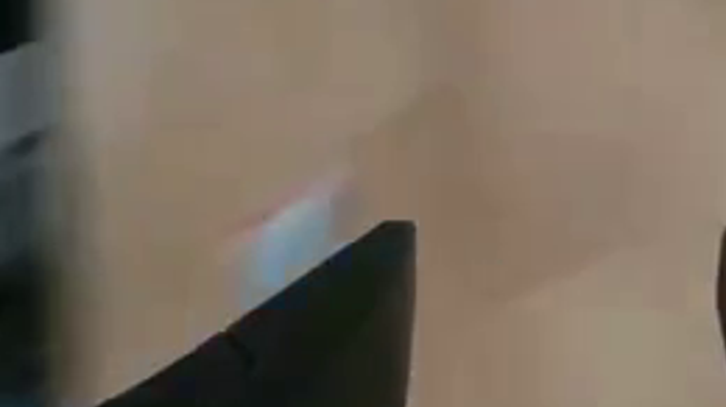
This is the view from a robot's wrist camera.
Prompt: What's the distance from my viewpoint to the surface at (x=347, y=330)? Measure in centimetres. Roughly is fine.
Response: The surface at (x=347, y=330) sits about 8 centimetres away.

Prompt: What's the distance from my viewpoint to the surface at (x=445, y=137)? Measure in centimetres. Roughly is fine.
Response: The surface at (x=445, y=137) sits about 30 centimetres away.

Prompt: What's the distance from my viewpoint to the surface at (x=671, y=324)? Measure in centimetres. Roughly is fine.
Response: The surface at (x=671, y=324) sits about 24 centimetres away.

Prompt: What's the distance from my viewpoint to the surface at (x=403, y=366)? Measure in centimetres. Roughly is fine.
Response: The surface at (x=403, y=366) sits about 10 centimetres away.

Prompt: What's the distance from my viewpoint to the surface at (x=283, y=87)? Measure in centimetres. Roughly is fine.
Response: The surface at (x=283, y=87) sits about 36 centimetres away.

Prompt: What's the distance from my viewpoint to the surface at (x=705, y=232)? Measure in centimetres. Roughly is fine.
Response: The surface at (x=705, y=232) sits about 24 centimetres away.

